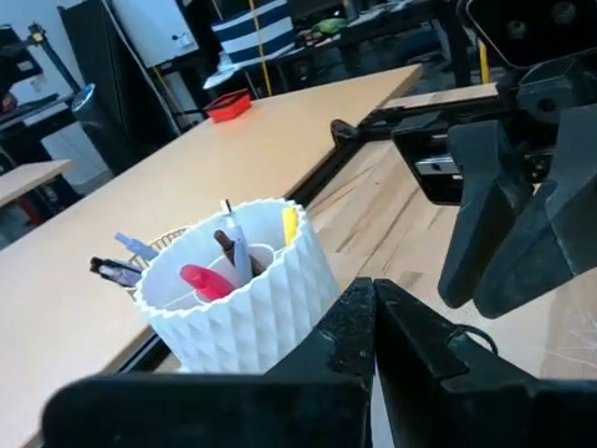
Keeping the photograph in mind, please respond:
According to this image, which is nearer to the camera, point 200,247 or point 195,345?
point 195,345

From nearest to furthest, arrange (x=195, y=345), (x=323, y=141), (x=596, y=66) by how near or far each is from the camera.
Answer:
(x=596, y=66)
(x=195, y=345)
(x=323, y=141)

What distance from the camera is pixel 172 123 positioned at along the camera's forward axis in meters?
5.270

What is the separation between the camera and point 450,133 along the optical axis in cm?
18.2

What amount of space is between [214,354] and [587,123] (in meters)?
0.200

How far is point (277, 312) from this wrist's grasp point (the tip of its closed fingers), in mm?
120

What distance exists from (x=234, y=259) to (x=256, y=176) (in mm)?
494

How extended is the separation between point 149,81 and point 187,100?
1.602 feet

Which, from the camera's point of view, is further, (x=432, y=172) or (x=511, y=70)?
(x=432, y=172)

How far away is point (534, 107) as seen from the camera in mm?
159

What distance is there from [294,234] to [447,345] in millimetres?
193

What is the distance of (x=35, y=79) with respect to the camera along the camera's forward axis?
3.430 m

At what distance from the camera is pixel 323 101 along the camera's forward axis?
0.991m

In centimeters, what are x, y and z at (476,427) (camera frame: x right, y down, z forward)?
(2.1, 2.4, 4.6)

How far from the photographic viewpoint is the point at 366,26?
6.982ft

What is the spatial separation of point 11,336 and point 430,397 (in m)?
0.665

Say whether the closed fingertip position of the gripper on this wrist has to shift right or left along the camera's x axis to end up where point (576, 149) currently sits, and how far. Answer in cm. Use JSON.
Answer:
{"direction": "right", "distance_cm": 7.9}

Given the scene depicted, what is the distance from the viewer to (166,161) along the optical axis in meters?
1.094

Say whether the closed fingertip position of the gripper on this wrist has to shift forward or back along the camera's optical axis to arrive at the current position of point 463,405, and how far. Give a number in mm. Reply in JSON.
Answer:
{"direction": "back", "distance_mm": 59}

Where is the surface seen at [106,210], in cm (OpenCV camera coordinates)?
(-41.9, -2.8, 90.5)

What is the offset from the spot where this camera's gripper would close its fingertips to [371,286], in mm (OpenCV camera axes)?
(1, -5, -10)

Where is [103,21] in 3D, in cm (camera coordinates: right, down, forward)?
(-229.3, -239.1, 489.5)

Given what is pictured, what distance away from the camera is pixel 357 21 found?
222.4 cm

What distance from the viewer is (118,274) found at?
307 mm

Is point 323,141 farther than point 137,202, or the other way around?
point 137,202

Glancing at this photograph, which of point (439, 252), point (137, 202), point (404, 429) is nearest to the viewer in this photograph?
point (404, 429)

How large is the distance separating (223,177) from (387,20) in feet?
5.589
